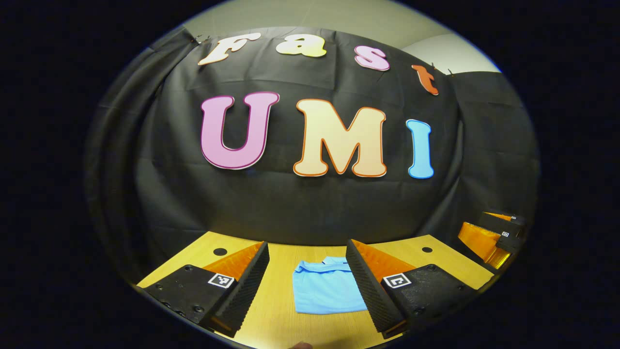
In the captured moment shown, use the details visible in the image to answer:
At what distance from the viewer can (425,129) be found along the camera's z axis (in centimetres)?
51.7

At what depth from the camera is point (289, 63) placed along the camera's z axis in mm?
470

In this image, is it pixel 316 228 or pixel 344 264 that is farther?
pixel 316 228

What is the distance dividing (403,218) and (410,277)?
62.1cm

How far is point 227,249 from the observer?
1.398ft

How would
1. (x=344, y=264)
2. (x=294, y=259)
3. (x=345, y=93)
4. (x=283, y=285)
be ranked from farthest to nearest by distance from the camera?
(x=345, y=93) → (x=294, y=259) → (x=344, y=264) → (x=283, y=285)

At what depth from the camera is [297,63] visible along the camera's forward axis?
0.47 metres

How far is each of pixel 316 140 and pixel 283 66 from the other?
395mm

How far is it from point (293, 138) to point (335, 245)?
0.48 m

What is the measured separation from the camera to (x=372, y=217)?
1.772 ft

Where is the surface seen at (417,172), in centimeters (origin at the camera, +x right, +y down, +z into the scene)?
(44.2, -2.1, 52.7)

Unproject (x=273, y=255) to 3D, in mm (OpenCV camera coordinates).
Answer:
(-124, 298, 453)

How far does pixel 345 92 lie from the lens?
0.49 m

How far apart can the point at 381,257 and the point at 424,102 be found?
81.2 cm

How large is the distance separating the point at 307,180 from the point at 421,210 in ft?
1.79

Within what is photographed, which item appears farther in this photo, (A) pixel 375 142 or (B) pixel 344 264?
(A) pixel 375 142

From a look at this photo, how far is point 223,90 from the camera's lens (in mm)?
440

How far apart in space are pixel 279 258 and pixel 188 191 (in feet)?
1.45

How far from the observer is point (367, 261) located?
0.10 metres

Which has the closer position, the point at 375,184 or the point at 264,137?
the point at 264,137

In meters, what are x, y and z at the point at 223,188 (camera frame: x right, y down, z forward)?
(-0.300, 0.043, 0.476)

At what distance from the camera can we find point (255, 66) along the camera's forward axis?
0.46 meters

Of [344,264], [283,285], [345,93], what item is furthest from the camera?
[345,93]
